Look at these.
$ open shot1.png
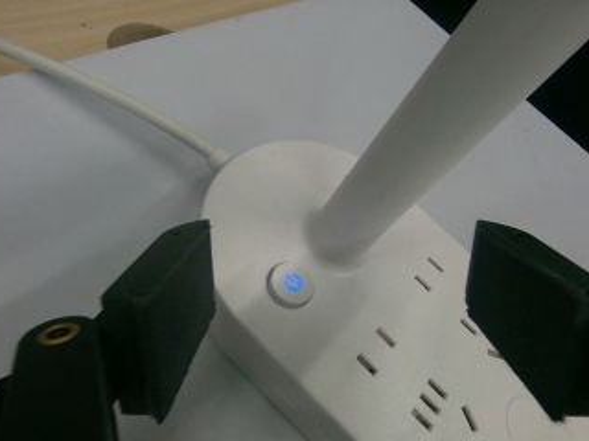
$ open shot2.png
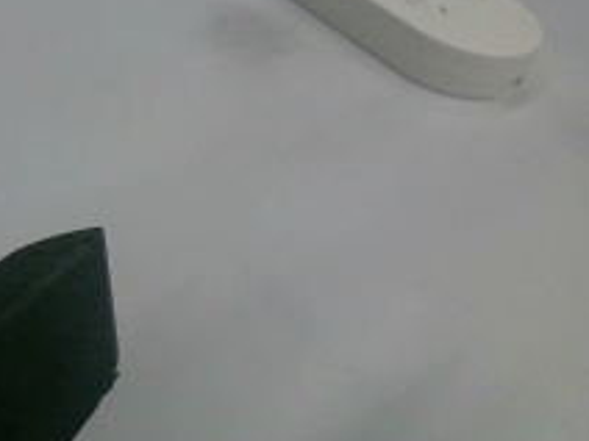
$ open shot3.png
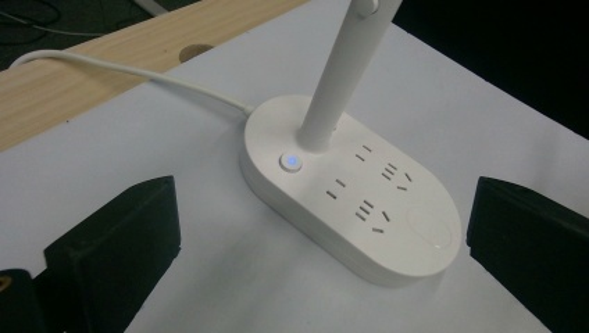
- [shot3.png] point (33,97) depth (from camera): 25.2 centimetres
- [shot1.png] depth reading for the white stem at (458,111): 8.9 centimetres
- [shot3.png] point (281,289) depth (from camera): 19.4 centimetres
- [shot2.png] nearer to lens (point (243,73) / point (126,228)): Point (126,228)
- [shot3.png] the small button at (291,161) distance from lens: 21.1 centimetres
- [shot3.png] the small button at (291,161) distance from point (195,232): 8.0 centimetres
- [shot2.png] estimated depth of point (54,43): 30.2 centimetres
